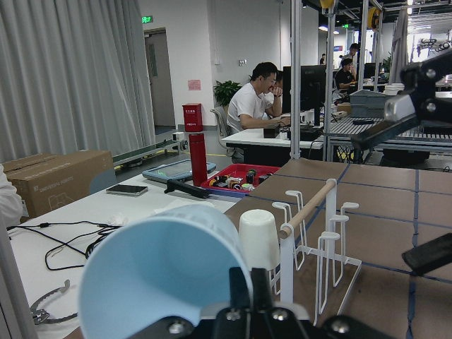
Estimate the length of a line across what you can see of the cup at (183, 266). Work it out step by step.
Actual size: about 7.8 cm
Edges: (78, 297), (241, 250)
Size in pixels = sqrt((241 - 78)^2 + (297 - 250)^2) = 170 px
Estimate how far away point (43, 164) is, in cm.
287.1
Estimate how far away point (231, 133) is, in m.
2.86
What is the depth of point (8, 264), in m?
0.41
